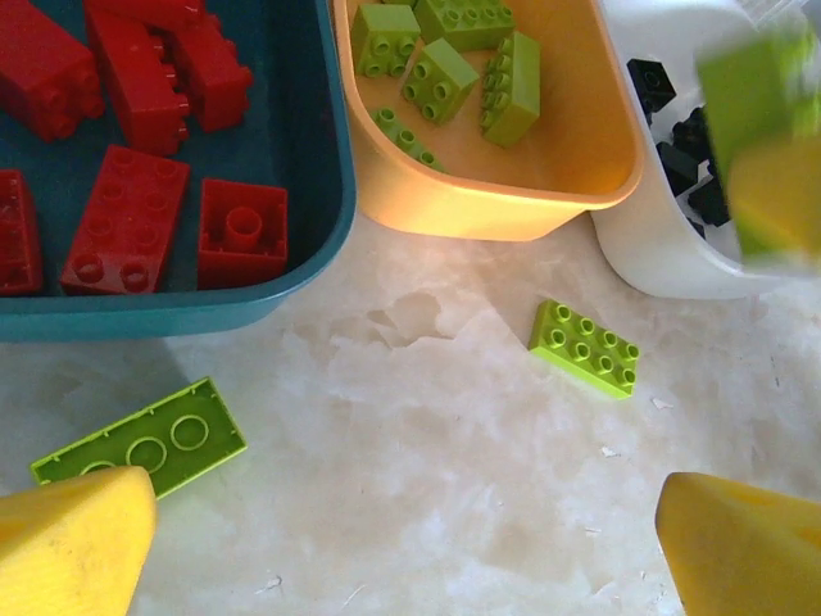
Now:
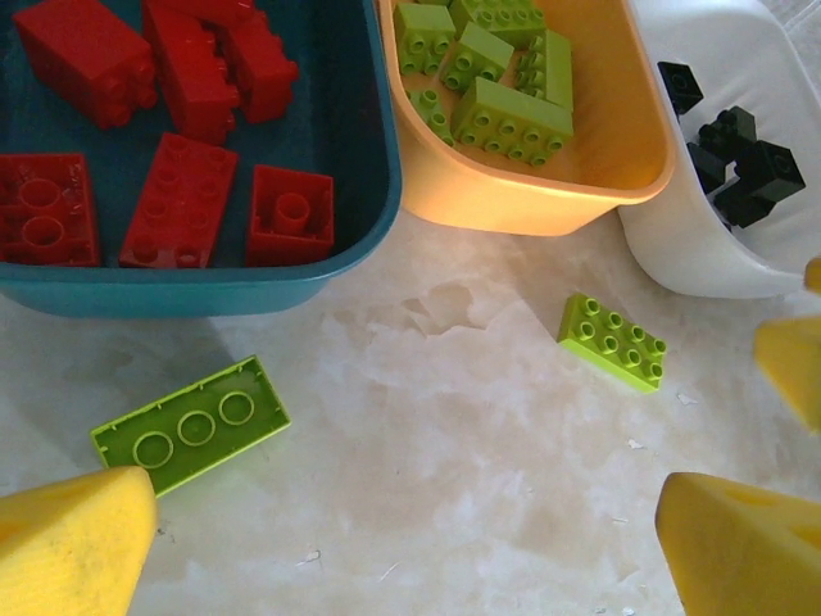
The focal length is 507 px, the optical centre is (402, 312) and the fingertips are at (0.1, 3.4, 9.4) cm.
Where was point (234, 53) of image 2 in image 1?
[184, 58]
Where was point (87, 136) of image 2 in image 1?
[31, 148]
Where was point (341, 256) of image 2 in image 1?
[295, 272]
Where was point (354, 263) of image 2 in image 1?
[308, 280]
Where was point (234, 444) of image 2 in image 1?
[186, 471]
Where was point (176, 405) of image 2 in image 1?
[124, 431]
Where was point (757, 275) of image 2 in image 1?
[728, 277]
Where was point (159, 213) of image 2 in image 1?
[104, 231]
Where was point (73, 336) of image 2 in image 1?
[15, 362]
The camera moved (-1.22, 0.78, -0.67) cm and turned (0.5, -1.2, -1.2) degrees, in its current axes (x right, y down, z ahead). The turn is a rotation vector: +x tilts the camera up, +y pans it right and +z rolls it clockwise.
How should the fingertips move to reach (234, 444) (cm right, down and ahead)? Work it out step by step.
Same point in image 1: (186, 471)
Lens distortion: small
Without the rotation = (186, 471) rotated by (-0.5, 1.2, 1.2) degrees = (195, 470)
Disparity in x = 195 - 234 = -39 px
Pixels from centre = 195 - 402 = -207 px
Depth = (focal length · move right - pixels from centre · move ahead) / disparity = (507 · (-1.22) - (-207) · (-0.67)) / (-39) = (-618.54 - 138.69) / (-39) = -757.23 / (-39) = 19.4 cm
Right of the camera = (x - centre x) · depth / focal length = (234 - 402) · 19.4 / 507 = -6.4 cm
Down from the camera = (y - centre y) · depth / focal length = (444 - 312) · 19.4 / 507 = 5.1 cm
Offset = (right, down, depth) - fingertips = (-6.4, 5.1, 19.4) - (0.1, 3.4, 9.4) = (-6.5, 1.7, 10.0) cm
Would closing now pinch that exact spot? no
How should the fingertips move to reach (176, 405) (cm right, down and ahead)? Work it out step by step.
Same point in image 1: (124, 431)
Lens distortion: small
Without the rotation = (124, 431) rotated by (-0.5, 1.2, 1.2) degrees = (135, 429)
Disparity in x = 135 - 176 = -41 px
Pixels from centre = 135 - 402 = -267 px
Depth = (focal length · move right - pixels from centre · move ahead) / disparity = (507 · (-1.22) - (-267) · (-0.67)) / (-41) = (-618.54 - 178.89) / (-41) = -797.43 / (-41) = 19.4 cm
Right of the camera = (x - centre x) · depth / focal length = (176 - 402) · 19.4 / 507 = -8.6 cm
Down from the camera = (y - centre y) · depth / focal length = (405 - 312) · 19.4 / 507 = 3.6 cm
Offset = (right, down, depth) - fingertips = (-8.6, 3.6, 19.4) - (0.1, 3.4, 9.4) = (-8.7, 0.2, 10.0) cm
Would closing now pinch that exact spot? no
